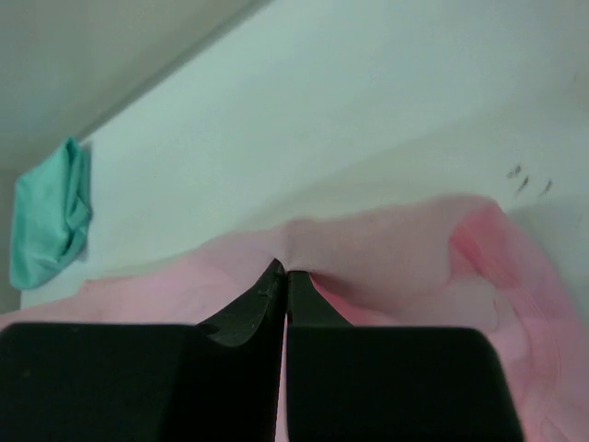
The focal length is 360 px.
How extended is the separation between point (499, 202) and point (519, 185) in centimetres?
1.7

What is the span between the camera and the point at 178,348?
33 millimetres

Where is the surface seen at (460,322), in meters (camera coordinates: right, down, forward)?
(0.111, 0.073, 0.252)

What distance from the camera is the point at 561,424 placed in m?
0.210

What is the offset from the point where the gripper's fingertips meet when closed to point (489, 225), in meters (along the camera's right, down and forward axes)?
(0.137, -0.014, 0.104)

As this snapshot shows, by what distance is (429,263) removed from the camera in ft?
0.878

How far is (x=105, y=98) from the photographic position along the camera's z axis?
586 millimetres

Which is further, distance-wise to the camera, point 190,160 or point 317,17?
point 190,160

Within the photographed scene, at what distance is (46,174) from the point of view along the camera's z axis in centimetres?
61.1

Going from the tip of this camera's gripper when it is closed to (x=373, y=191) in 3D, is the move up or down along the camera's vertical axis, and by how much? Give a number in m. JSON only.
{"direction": "up", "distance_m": 0.043}

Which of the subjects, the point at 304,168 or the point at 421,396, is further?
the point at 304,168

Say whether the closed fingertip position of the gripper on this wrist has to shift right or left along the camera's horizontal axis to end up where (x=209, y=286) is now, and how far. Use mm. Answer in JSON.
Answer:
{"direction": "left", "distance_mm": 96}

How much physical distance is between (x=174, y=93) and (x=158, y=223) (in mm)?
183

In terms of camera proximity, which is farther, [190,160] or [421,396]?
[190,160]

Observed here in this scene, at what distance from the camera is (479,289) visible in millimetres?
250

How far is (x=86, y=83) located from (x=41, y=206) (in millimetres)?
219

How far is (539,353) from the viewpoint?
0.734 feet

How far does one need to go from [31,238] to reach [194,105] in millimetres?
362

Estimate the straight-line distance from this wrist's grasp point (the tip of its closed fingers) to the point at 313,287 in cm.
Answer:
4.1

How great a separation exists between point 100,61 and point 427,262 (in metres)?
0.518

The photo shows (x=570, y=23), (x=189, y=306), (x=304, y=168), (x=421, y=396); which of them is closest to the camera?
(x=421, y=396)

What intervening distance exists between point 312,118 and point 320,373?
13.69 inches

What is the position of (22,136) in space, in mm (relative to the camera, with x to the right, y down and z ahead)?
(-508, -148, 648)

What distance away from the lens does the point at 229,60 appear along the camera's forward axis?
446 millimetres

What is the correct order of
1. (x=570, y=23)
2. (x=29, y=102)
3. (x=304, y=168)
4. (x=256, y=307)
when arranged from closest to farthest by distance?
(x=256, y=307) → (x=570, y=23) → (x=304, y=168) → (x=29, y=102)

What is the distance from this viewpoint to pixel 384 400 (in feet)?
0.098

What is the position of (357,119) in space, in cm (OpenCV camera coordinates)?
(5.0, -9.1, 33.1)
